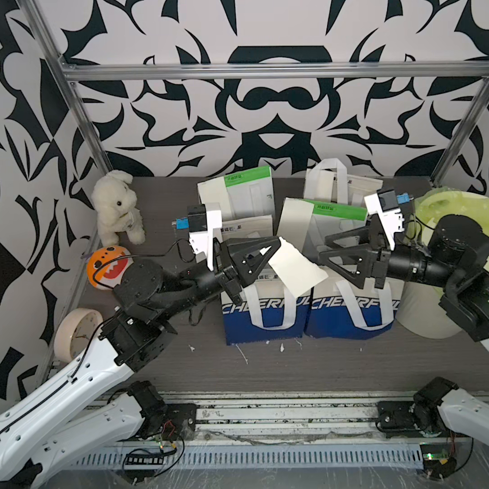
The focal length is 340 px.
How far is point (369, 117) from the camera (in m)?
1.110
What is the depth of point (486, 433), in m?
0.557
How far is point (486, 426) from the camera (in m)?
0.558
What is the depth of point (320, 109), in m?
1.082
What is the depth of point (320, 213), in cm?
82.8
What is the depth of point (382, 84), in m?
1.021
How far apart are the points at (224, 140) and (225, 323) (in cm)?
63.5
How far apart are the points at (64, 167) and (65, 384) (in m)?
0.747
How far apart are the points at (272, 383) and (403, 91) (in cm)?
90.2
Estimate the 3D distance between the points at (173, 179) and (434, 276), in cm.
97.6
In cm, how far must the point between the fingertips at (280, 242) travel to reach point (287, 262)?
3.5
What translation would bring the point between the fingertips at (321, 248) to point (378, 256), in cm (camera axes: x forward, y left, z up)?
-5.8, -7.4, -0.7
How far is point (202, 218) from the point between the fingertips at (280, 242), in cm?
12.9
